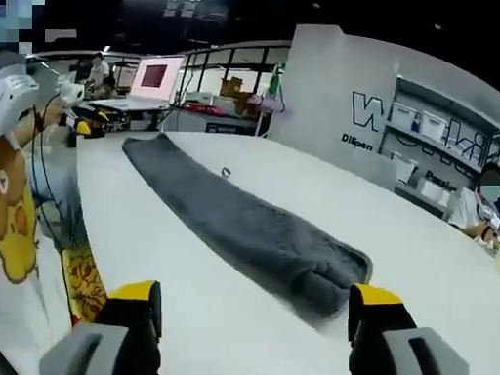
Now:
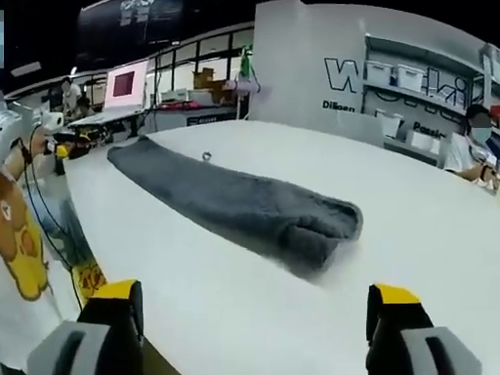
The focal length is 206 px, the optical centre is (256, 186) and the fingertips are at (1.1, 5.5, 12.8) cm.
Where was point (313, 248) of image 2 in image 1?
[326, 298]
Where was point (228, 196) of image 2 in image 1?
[243, 223]
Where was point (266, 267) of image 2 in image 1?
[274, 307]
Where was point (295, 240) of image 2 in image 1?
[309, 287]
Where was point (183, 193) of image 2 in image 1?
[197, 209]
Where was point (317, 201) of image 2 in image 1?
[332, 245]
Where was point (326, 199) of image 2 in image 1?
[341, 245]
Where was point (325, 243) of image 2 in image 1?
[338, 294]
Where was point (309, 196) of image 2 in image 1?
[324, 239]
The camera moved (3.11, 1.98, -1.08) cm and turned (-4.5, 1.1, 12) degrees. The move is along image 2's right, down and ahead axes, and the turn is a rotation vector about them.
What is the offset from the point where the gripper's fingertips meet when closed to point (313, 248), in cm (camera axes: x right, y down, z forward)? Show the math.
Match in image 1: (326, 298)
Lens distortion: too large to triangulate
Depth ≈ 20.7 cm
Right of the camera ≈ 6.1 cm
Down from the camera ≈ 6.6 cm
Offset = (right, down, depth) − fingertips = (6.1, 6.6, 20.7) − (1.1, 5.5, 12.8) = (5.0, 1.1, 7.9) cm
Would closing now pinch that exact spot? no
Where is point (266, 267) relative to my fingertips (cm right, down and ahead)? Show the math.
Match in image 1: (274, 307)
Lens distortion: too large to triangulate
Depth ≈ 22.4 cm
Right of the camera ≈ 1.1 cm
Down from the camera ≈ 9.2 cm
Offset = (right, down, depth) − fingertips = (1.1, 9.2, 22.4) − (1.1, 5.5, 12.8) = (0.0, 3.7, 9.6) cm
Would closing now pinch that exact spot? no
